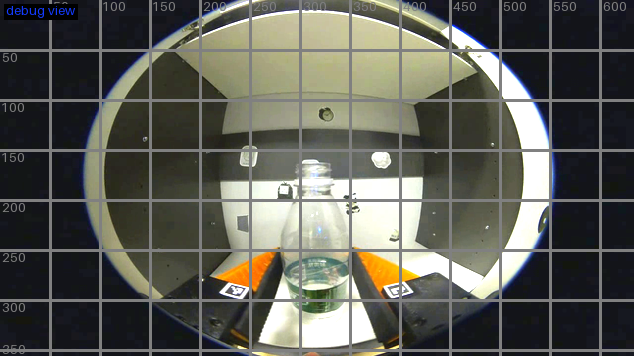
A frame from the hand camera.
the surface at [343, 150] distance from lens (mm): 322
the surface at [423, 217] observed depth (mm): 334
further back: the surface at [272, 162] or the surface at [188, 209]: surface at [272, 162]
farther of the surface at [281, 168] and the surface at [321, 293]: surface at [281, 168]
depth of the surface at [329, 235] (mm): 110
